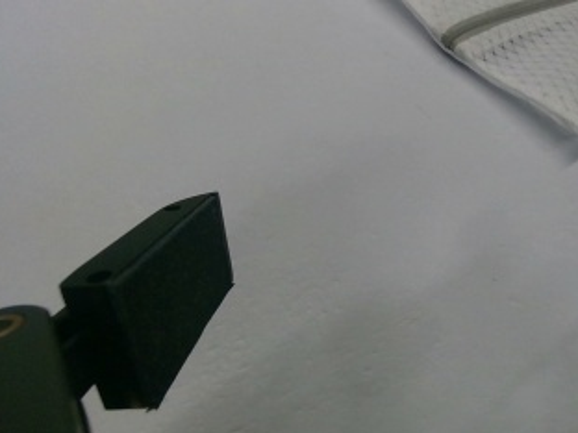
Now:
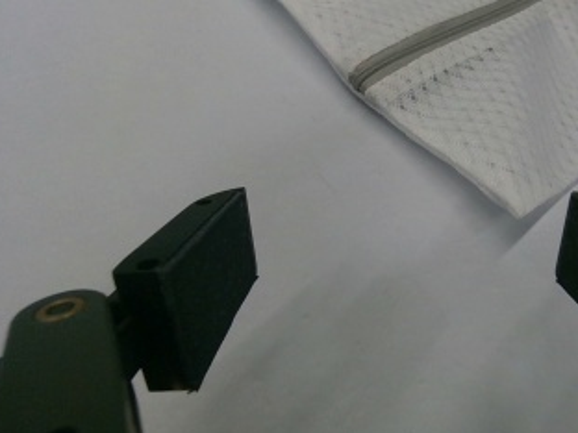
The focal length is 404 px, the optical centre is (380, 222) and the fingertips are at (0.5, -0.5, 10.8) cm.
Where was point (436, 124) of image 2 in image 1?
[512, 72]
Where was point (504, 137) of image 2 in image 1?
[570, 80]
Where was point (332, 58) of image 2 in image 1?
[428, 23]
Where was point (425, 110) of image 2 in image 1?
[503, 62]
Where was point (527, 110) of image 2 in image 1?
out of view
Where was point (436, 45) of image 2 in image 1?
[512, 17]
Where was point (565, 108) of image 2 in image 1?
out of view
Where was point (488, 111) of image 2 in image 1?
[556, 63]
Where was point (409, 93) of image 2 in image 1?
[491, 50]
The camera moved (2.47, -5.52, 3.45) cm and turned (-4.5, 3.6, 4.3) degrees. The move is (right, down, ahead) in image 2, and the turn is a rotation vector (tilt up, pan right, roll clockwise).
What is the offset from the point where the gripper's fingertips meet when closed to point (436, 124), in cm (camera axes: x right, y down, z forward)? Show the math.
Match in image 1: (512, 72)
Lens distortion: small
With the camera's turn undone = (512, 72) rotated by (4.5, -3.6, -4.3) degrees = (475, 29)
Shift in y = 29 - 124 = -95 px
Pixels from centre = 29 - 222 = -193 px
Depth = (focal length · move down - pixels from centre · move ahead) / shift = (404 · (-5.52) - (-193) · 3.45) / (-95) = (-2230.08 - (-665.85)) / (-95) = -1564.23 / (-95) = 16.5 cm
Right of the camera = (x - centre x) · depth / focal length = (436 - 380) · 16.5 / 404 = 2.3 cm
Down from the camera = (y - centre y) · depth / focal length = (124 - 222) · 16.5 / 404 = -4.0 cm
Offset = (right, down, depth) - fingertips = (2.3, -4.0, 16.5) - (0.5, -0.5, 10.8) = (1.8, -3.5, 5.7) cm
Between the fingers? no
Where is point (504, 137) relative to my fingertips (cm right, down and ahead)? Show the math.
Match in image 1: (570, 80)
Lens distortion: small
With the camera's turn undone = (570, 80) rotated by (4.5, -3.6, -4.3) degrees = (533, 34)
Shift in y = 34 - 137 = -103 px
Pixels from centre = 34 - 222 = -188 px
Depth = (focal length · move down - pixels from centre · move ahead) / shift = (404 · (-5.52) - (-188) · 3.45) / (-103) = (-2230.08 - (-648.6)) / (-103) = -1581.48 / (-103) = 15.4 cm
Right of the camera = (x - centre x) · depth / focal length = (504 - 380) · 15.4 / 404 = 4.7 cm
Down from the camera = (y - centre y) · depth / focal length = (137 - 222) · 15.4 / 404 = -3.2 cm
Offset = (right, down, depth) - fingertips = (4.7, -3.2, 15.4) - (0.5, -0.5, 10.8) = (4.2, -2.7, 4.6) cm
Between the fingers? no
